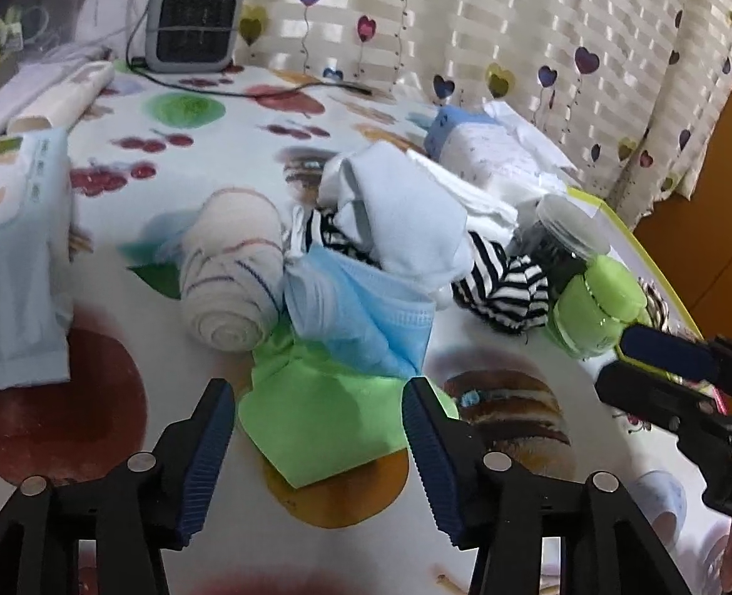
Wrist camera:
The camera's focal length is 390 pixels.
The depth at the tabletop seen at (117, 425) is 12.7 centimetres.
Relative to the camera, the green sock seen at (318, 419) sits at a depth of 15.3 centimetres.
For point (596, 282) versus the fruit-print oilcloth table seen at (80, 425), closer to the camera is the fruit-print oilcloth table seen at (80, 425).
The front-to-back separation from the crumpled blue face mask seen at (368, 312) back to point (455, 261) is 5.8 centimetres.
In this image, the depth of point (610, 386) is roughly 12.7 centimetres.
